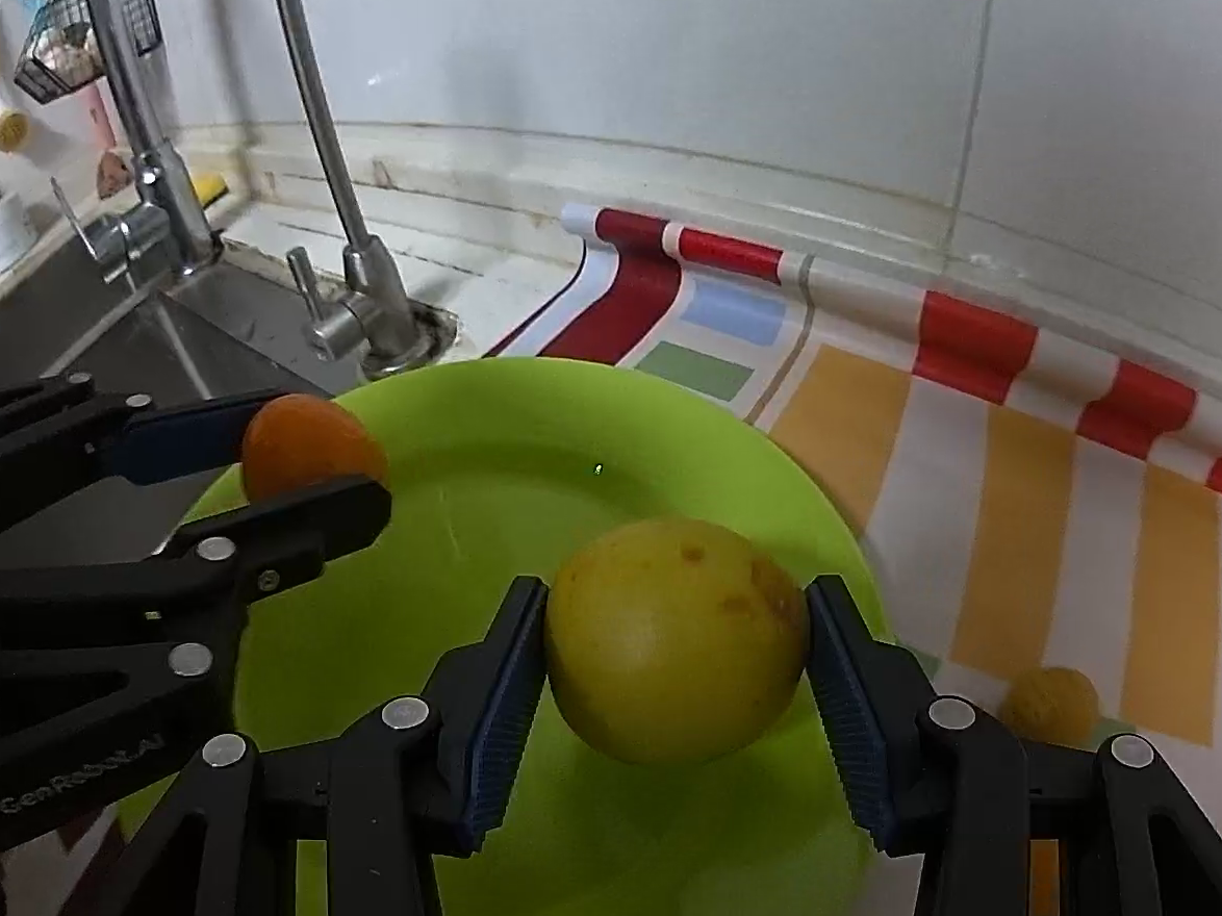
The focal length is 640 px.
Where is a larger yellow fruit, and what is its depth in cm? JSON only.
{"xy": [676, 641], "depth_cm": 9.1}
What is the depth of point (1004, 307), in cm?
20.3
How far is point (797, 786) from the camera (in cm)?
12.3
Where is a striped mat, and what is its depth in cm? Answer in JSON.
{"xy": [1084, 514], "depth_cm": 18.6}
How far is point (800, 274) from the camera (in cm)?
22.5
